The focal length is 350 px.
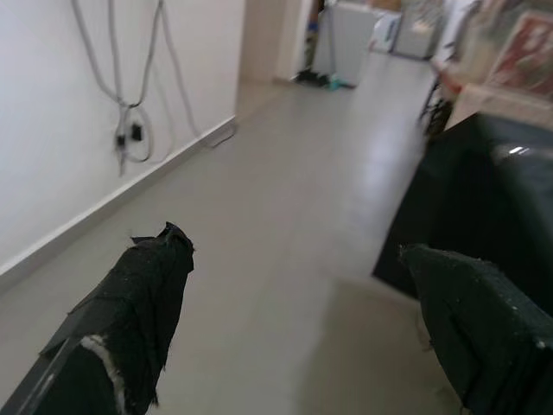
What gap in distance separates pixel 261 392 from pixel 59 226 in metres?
0.762

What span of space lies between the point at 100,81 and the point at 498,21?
1.114m

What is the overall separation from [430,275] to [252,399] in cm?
86.9

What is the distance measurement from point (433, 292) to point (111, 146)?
124.9 cm

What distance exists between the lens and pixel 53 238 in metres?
1.037

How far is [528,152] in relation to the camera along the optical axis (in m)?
0.510

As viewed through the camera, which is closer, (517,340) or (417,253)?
(517,340)

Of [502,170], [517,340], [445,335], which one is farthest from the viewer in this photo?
[502,170]

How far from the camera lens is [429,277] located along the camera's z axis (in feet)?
0.295

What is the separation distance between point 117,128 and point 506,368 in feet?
4.163

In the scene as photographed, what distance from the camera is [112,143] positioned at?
1.161 metres

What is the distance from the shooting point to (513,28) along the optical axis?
880 millimetres

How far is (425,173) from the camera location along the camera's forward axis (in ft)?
2.982

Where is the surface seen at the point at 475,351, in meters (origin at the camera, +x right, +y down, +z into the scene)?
(0.041, 0.030, 0.073)

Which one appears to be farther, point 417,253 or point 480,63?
point 480,63

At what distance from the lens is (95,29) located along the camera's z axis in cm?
92.8

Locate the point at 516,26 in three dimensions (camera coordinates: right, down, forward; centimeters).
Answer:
(59.4, -45.8, 87.5)

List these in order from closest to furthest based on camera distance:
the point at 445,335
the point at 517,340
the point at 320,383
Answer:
the point at 517,340
the point at 445,335
the point at 320,383

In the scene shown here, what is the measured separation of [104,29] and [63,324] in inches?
44.26

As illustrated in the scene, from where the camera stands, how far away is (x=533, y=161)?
1.604 feet

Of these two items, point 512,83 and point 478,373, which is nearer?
point 478,373

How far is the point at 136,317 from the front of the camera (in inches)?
2.65

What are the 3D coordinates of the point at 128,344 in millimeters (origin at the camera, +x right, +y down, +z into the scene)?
(-28, 25, 65)
